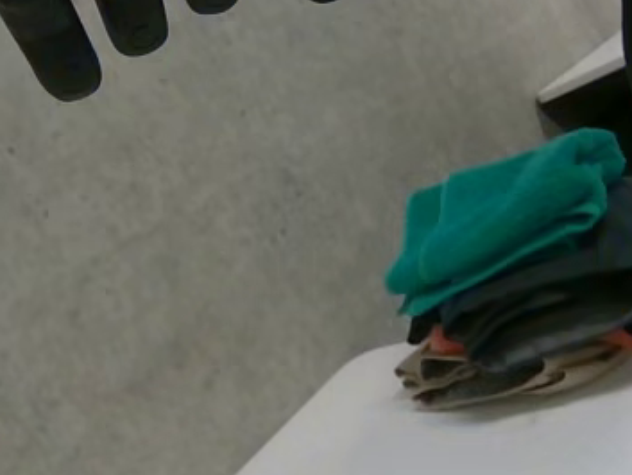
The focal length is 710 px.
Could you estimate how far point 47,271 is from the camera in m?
0.749

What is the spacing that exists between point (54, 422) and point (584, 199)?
55.0cm

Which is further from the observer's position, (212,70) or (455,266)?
(212,70)

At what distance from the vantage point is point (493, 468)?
56.0 centimetres

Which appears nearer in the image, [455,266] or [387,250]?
[455,266]

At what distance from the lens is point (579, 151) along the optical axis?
0.607 meters

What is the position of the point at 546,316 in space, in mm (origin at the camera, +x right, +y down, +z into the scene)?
(190, 65, 574)

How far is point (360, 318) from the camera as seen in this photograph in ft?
3.517

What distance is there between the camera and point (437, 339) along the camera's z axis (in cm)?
67.4

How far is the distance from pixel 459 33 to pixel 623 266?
3.662 ft

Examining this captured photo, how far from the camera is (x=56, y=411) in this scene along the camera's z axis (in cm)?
71.7

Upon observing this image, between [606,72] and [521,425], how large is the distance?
1.393 m

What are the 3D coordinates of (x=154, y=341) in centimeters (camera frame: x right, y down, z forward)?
(-18.5, 12.0, 81.7)

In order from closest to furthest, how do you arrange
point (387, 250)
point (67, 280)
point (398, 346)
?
1. point (67, 280)
2. point (398, 346)
3. point (387, 250)

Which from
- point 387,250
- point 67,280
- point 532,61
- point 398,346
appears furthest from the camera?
point 532,61

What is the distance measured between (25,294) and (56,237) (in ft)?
0.239

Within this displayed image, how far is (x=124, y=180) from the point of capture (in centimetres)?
84.7

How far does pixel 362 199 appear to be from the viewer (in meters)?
1.152

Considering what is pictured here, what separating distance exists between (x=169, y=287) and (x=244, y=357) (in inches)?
5.31

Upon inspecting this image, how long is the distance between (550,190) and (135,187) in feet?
1.623

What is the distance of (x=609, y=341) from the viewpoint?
0.582 metres

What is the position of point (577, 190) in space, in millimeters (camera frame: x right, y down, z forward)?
(220, -39, 584)
